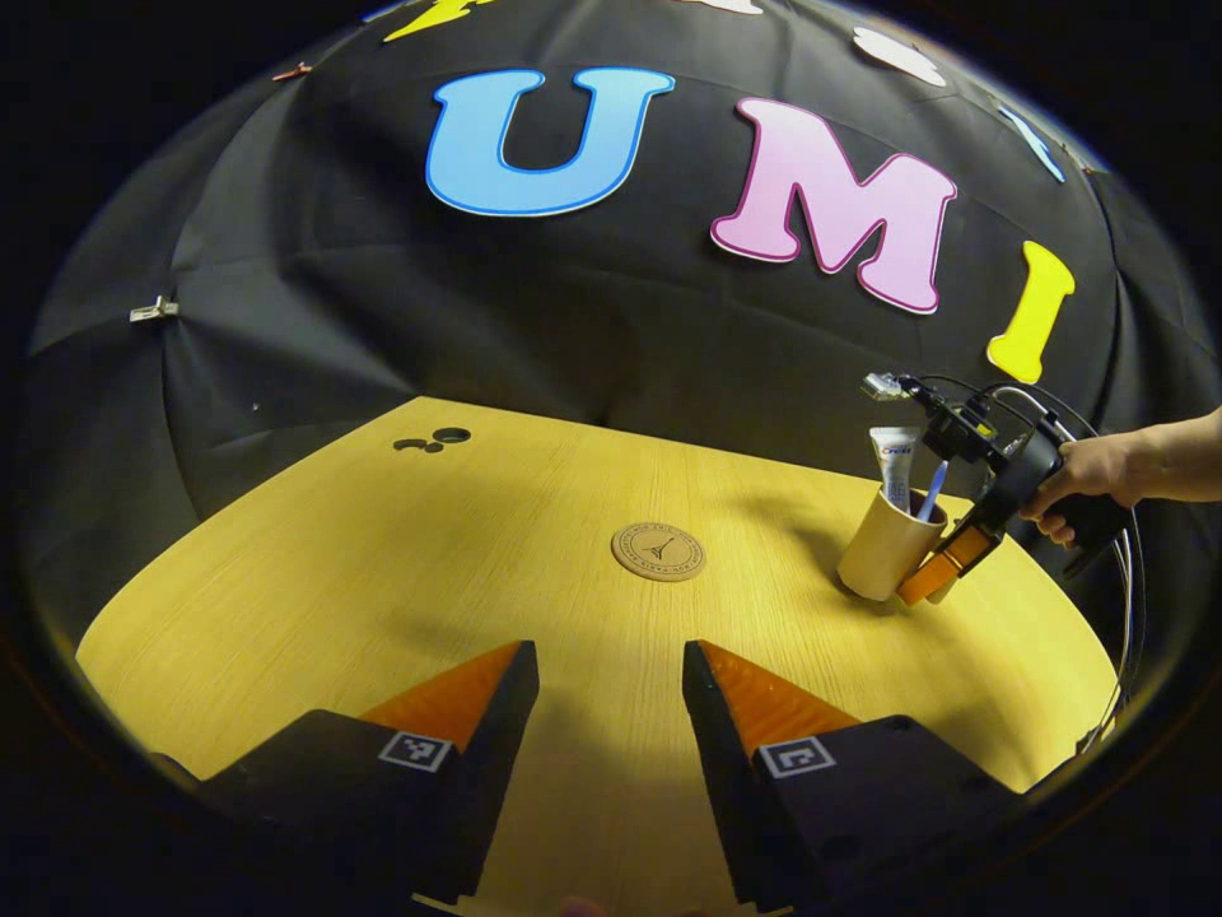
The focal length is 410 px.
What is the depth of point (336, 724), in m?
0.065
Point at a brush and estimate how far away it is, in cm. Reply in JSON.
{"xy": [933, 490], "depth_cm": 29.2}
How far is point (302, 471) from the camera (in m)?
0.366
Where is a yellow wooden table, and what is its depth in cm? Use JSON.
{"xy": [378, 600], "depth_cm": 24.7}
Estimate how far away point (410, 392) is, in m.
0.603
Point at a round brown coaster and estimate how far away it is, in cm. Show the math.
Position in the image: (657, 552)
Edges: (610, 542), (705, 561)
Size in pixels = √((705 - 610)² + (561 - 542)²) = 97 px
Real size ≈ 9.2 cm
Distance = focal length · real size / size in pixels = 410 · 9.2 / 97 = 38.9 cm
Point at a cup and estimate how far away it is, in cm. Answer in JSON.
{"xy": [882, 549], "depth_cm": 30.9}
